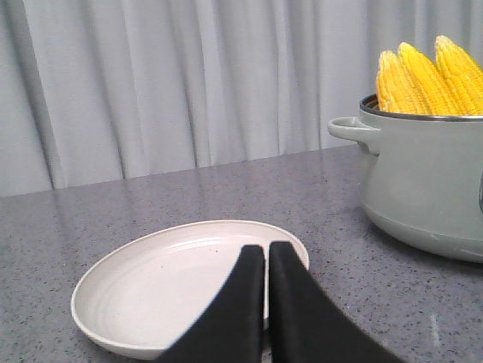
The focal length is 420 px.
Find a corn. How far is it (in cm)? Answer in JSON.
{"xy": [465, 77], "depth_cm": 47.8}
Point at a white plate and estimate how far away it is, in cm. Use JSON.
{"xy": [141, 296], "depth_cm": 37.3}
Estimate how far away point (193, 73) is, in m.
0.77
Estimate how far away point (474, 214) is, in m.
0.34
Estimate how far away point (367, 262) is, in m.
0.40
